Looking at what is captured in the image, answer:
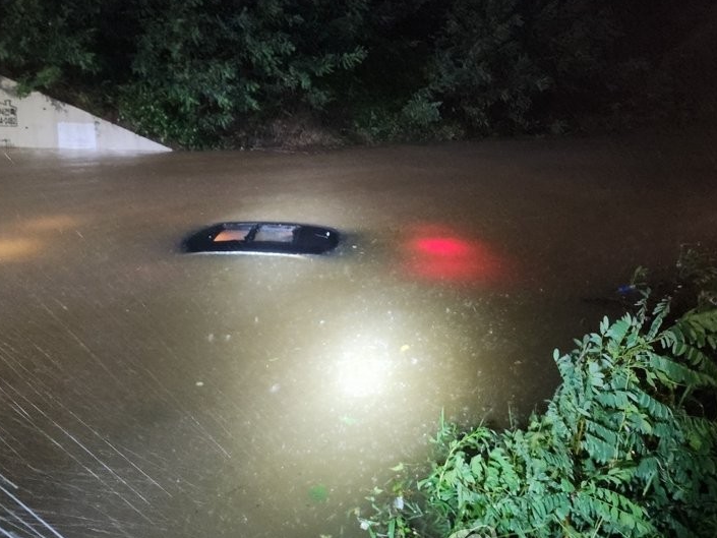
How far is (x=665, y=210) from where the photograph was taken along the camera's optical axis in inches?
412

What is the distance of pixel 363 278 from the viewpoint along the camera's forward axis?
713cm

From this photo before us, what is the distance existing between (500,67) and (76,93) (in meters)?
9.82

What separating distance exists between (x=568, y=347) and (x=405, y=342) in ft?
3.99

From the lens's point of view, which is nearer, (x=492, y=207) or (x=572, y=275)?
(x=572, y=275)

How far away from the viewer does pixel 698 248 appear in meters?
8.00

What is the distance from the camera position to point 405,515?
144 inches

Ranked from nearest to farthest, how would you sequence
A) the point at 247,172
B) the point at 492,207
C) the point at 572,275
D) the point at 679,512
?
the point at 679,512 < the point at 572,275 < the point at 492,207 < the point at 247,172

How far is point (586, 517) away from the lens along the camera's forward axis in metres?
3.13

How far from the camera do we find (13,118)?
1536cm

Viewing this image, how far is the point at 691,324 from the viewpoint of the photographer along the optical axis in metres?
3.52

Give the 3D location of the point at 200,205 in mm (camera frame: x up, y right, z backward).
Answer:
(900, -2253, -10132)

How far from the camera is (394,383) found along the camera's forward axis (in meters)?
4.88

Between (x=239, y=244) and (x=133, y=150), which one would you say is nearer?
(x=239, y=244)

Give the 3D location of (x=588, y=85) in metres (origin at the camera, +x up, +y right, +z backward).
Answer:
(5.02, 6.26, -20.11)

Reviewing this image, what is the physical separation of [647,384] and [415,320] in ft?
8.61

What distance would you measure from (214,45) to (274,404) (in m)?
11.7

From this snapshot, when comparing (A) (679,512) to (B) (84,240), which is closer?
(A) (679,512)

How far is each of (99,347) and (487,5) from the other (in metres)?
13.8

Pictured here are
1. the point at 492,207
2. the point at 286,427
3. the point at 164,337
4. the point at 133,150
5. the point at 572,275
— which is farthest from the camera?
the point at 133,150

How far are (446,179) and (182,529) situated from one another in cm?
986

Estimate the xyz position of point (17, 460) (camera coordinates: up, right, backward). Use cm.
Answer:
(-110, -195, -405)

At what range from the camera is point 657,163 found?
14.7m
